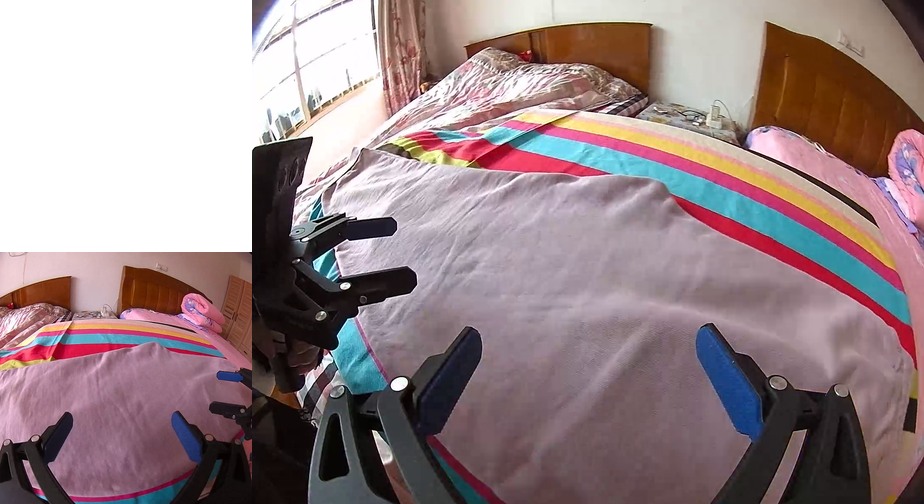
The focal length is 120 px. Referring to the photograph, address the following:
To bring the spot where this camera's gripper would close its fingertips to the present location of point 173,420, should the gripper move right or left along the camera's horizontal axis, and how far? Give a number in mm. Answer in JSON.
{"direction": "right", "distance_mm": 51}

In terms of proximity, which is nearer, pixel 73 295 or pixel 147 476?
pixel 147 476

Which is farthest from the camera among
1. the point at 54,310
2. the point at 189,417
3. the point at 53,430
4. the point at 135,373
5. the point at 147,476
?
the point at 54,310

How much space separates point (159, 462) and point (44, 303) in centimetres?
157.7

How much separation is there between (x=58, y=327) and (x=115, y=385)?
1.142 feet

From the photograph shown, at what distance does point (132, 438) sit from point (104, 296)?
1.596m

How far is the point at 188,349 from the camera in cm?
37.7

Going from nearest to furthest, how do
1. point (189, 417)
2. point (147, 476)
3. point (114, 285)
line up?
point (147, 476)
point (189, 417)
point (114, 285)

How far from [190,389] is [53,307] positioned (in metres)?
1.477

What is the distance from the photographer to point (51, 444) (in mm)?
63

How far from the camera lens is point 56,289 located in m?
0.929

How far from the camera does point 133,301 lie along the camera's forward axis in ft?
4.088

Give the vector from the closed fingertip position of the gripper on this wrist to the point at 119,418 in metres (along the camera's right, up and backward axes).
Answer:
(-0.004, -0.017, -0.023)

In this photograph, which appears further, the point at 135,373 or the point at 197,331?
the point at 197,331

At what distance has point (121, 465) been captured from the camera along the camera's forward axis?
0.363 ft

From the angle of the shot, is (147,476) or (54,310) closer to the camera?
(147,476)

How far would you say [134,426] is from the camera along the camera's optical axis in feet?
0.485

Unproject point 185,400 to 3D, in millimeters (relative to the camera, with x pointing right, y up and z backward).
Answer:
(107, -40, -194)

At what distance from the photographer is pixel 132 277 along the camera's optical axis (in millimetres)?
1050

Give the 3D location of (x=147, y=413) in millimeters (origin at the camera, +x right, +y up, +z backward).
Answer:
(32, -52, -167)

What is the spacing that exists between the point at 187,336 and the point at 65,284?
1.400m

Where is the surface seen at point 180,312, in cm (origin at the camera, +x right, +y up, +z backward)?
(82.0, 98.3, -147.3)

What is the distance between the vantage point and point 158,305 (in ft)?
4.380

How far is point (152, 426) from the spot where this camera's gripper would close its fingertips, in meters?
0.056

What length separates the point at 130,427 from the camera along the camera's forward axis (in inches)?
5.73

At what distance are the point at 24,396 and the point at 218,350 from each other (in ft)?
2.505

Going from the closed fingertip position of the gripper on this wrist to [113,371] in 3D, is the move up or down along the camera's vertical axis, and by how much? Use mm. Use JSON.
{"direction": "up", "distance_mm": 49}
